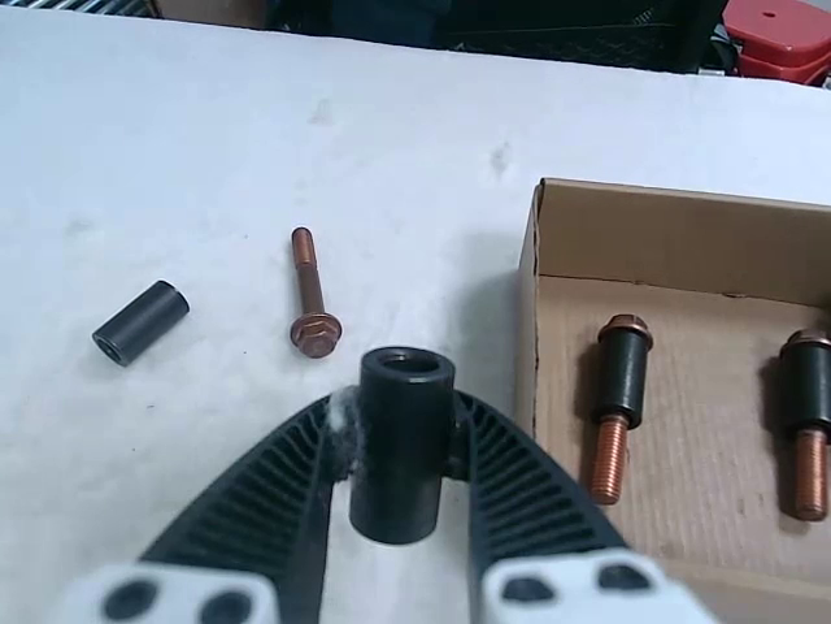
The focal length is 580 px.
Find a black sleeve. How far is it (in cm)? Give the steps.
Location: (397, 449)
Opposite edges: (398, 543), (413, 349)
Span in pixels = sqrt((413 - 398)^2 + (543 - 349)^2) = 195 px
True span: about 4.1 cm
Depth = focal length * true span / span in pixels = 580 * 4.1 / 195 = 12.2 cm
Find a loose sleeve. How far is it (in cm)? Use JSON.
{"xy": [140, 323], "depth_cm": 23.5}
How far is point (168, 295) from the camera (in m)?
0.244
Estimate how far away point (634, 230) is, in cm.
24.0
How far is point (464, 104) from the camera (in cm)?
38.6
